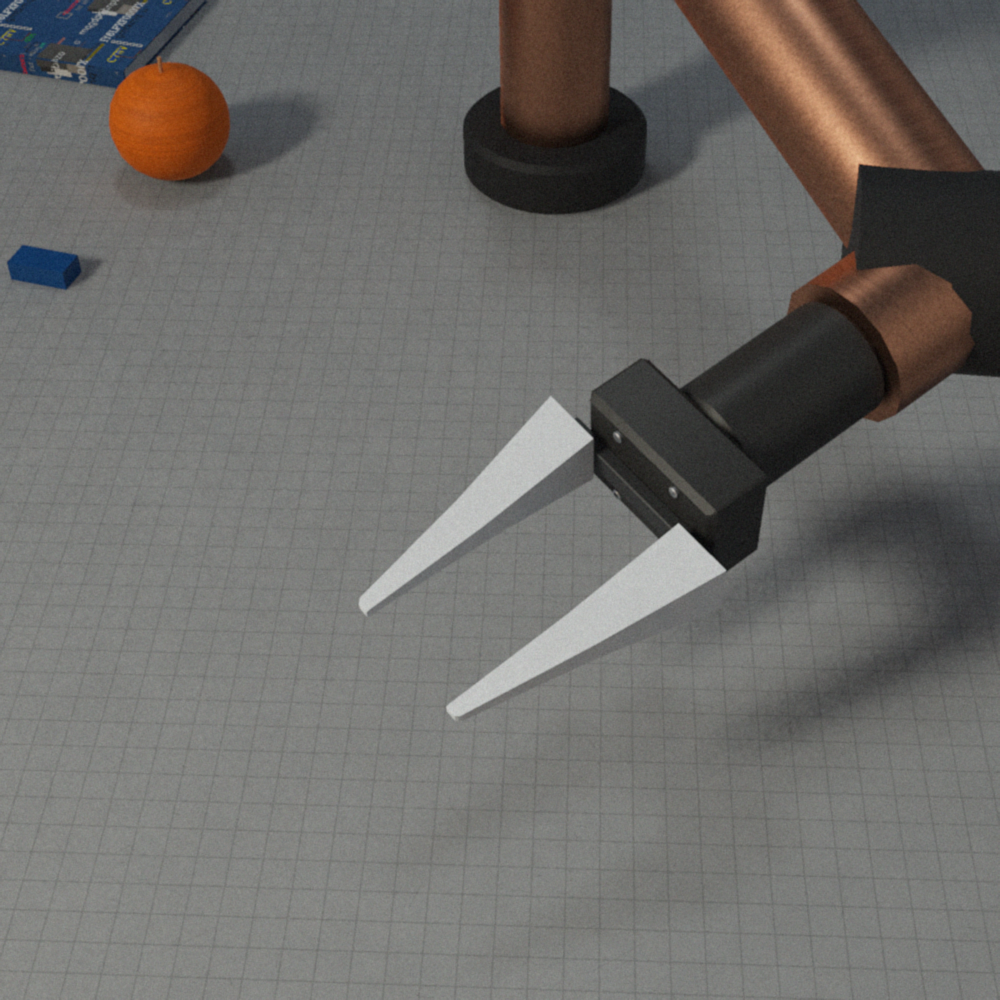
Please identify which of the block near (44, 267) and the spot at pixel (939, 86) is nearest the camera. Answer: Of the block near (44, 267) and the spot at pixel (939, 86), the lower depth value goes to the block near (44, 267).
What is the distance between the camera and the spot at pixel (146, 36), in m? A rough figure will do. Answer: The camera's distance to the spot at pixel (146, 36) comes out to 1.20 metres.
Out of the spot at pixel (149, 286) and the spot at pixel (150, 779), which one is the farther away? Answer: From the camera's viewpoint, the farther of the spot at pixel (149, 286) and the spot at pixel (150, 779) is the spot at pixel (149, 286).
What is the distance between the camera and the spot at pixel (475, 979), in m? A rough figure will do. Answer: Along the camera's viewing axis, the spot at pixel (475, 979) is 0.67 metres out.
Does the gap between the lens and the spot at pixel (960, 355) exceed 1 metre? Answer: No
